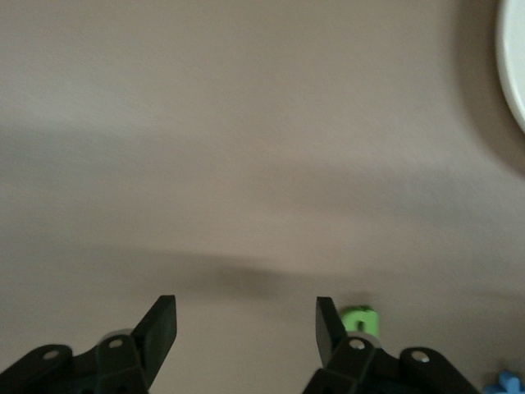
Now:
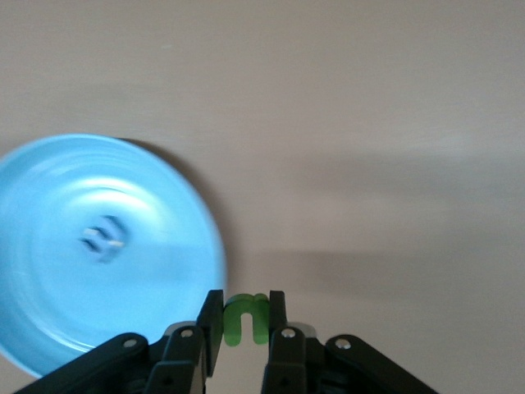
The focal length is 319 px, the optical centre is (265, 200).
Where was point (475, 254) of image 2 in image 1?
[235, 149]
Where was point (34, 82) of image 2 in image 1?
out of view
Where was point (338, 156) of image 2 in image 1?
[62, 12]
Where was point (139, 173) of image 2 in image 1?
out of view
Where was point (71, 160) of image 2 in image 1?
out of view
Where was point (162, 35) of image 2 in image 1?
out of view
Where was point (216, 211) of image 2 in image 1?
out of view
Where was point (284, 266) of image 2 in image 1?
[1, 151]
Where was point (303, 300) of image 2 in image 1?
[29, 196]
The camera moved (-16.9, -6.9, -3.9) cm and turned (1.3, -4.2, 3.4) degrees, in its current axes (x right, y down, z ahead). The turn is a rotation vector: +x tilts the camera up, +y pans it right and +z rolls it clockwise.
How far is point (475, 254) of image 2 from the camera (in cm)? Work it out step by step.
Same point in image 1: (235, 149)
Lens distortion: small
Without the rotation = (235, 149) rotated by (-1.3, 4.2, -3.4) degrees = (256, 158)
Shift in x = 256 − 475 = -219 px
Pixels from centre = 256 − 265 = -9 px
Depth = (focal length × move right − pixels from centre × move ahead) / shift = (319 × (-16.9) − (-9) × (-3.9)) / (-219) = (-5391.1 − 35.1) / (-219) = -5426.2 / (-219) = 24.8 cm
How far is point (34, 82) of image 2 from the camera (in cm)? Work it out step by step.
Same point in image 1: out of view, so can't triangulate
Estimated depth ≈ 24.4 cm
